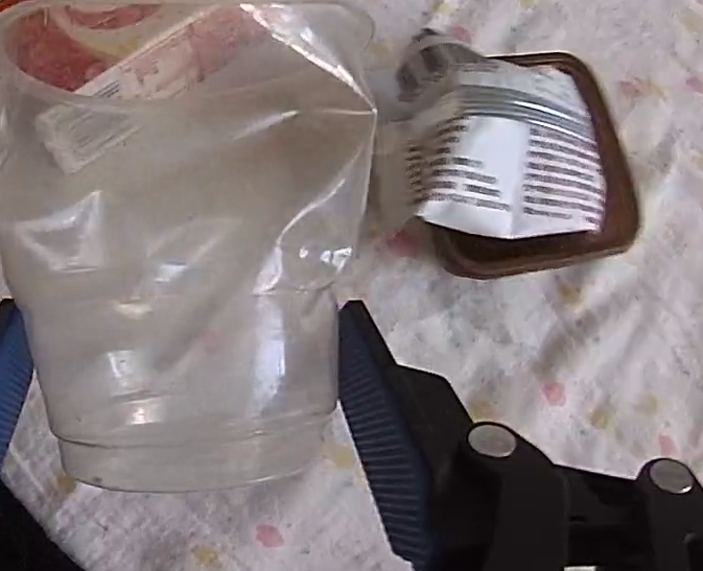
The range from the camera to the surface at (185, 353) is 11.9 centimeters.
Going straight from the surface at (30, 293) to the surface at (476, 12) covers 19.7 centimeters.
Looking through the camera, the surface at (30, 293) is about 10.8 centimeters away.
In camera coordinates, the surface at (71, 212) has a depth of 10.7 centimeters.
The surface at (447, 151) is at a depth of 15.2 centimeters.
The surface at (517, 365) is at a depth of 19.8 centimeters.
